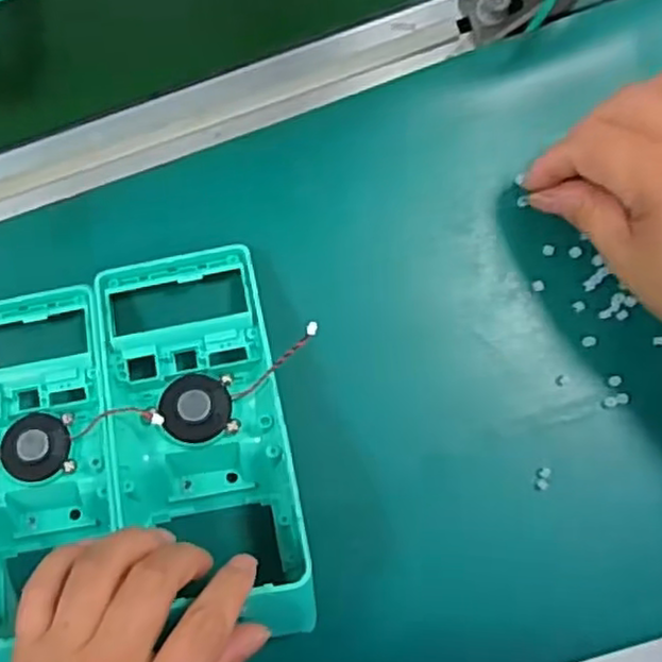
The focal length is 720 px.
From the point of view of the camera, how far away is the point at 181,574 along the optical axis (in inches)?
10.70

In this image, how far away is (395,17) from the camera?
41.7 centimetres

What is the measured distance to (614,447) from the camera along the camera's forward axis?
0.379 m

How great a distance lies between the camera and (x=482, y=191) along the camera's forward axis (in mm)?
392

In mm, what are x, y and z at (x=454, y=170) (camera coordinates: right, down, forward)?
(57, -77, 396)

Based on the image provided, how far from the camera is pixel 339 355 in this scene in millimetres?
361

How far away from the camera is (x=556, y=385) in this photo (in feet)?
1.241

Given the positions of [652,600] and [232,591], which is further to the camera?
[652,600]

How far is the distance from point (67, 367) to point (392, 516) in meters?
0.176

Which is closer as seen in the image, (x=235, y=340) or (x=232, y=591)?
(x=232, y=591)

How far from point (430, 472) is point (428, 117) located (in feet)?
0.598

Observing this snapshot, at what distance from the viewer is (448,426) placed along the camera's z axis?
364 mm

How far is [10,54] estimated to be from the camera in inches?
15.55

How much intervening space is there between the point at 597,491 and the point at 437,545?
0.082 meters

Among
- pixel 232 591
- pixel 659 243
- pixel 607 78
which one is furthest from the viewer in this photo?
pixel 607 78

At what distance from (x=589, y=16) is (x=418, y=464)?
0.242 meters

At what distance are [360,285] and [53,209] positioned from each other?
0.165 meters

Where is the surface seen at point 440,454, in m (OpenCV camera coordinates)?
(0.050, 0.062, 0.361)

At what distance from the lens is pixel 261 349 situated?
0.343m

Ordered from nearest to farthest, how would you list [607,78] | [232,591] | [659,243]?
[232,591]
[659,243]
[607,78]

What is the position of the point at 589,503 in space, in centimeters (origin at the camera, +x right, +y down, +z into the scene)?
(12.1, 8.6, 37.2)

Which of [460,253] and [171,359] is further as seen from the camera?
[460,253]

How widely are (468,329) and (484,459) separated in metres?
0.064
